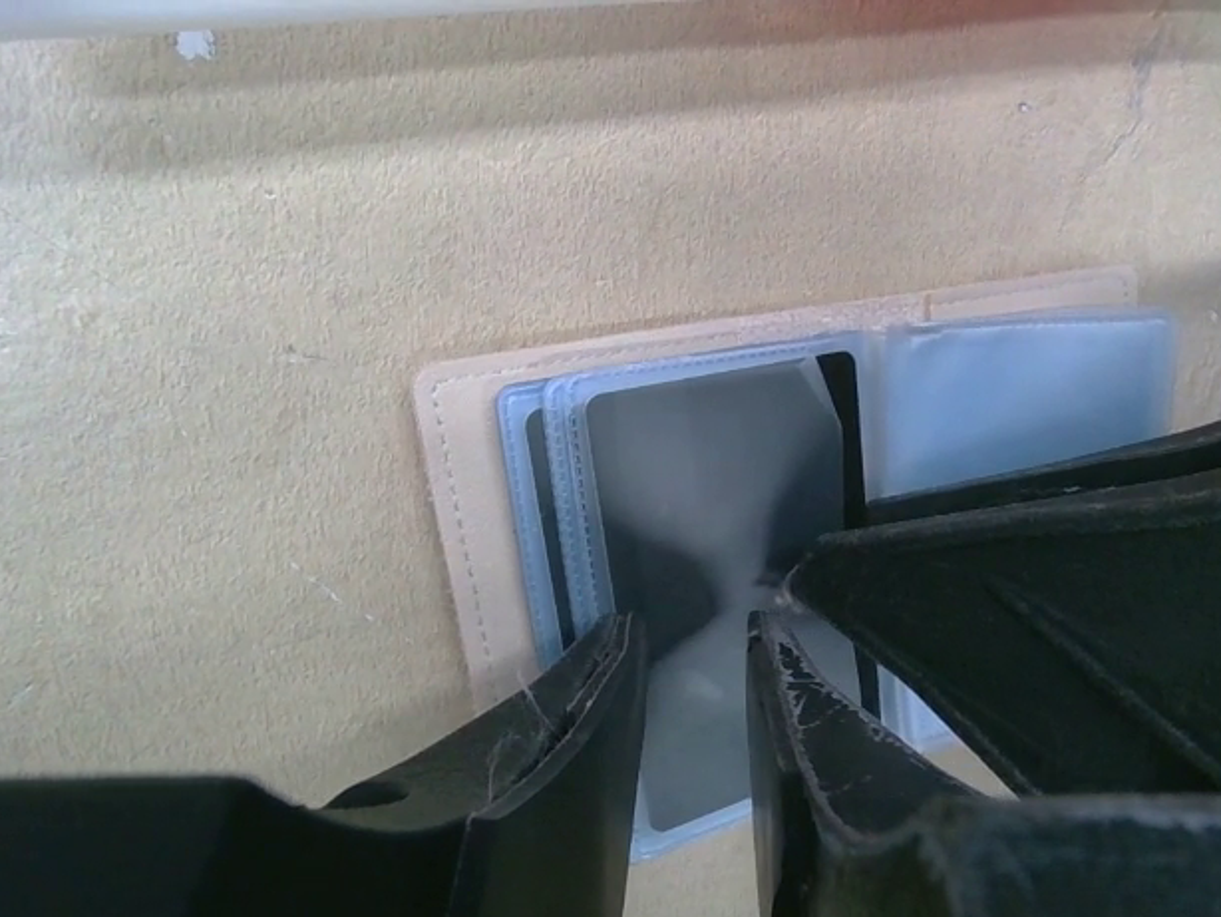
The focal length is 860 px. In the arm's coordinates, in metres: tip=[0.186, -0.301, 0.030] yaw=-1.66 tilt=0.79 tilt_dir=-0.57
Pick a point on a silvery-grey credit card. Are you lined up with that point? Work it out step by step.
Silvery-grey credit card: at (708, 466)
Spot straight below the gripper: (665, 608)
Error right in the picture ≈ 0.009 m
Error up in the picture ≈ 0.027 m
Picture right, in the arm's axes = (cos(yaw), sin(yaw)) = (cos(-1.66), sin(-1.66)) = (-0.089, -0.996)
Picture up, in the arm's axes = (-sin(yaw), cos(yaw)) = (0.996, -0.089)
Move = error right × picture right + error up × picture up = 0.009 × (-0.089, -0.996) + 0.027 × (0.996, -0.089) = (0.026, -0.011) m
Goal = tip + move = (0.186, -0.301) + (0.026, -0.011) = (0.212, -0.312) m
Length of the move = √(0.026² + (-0.011)²) = 0.028 m
Lined up (within 0.02 m)? 0.028 ≥ 0.02, so no
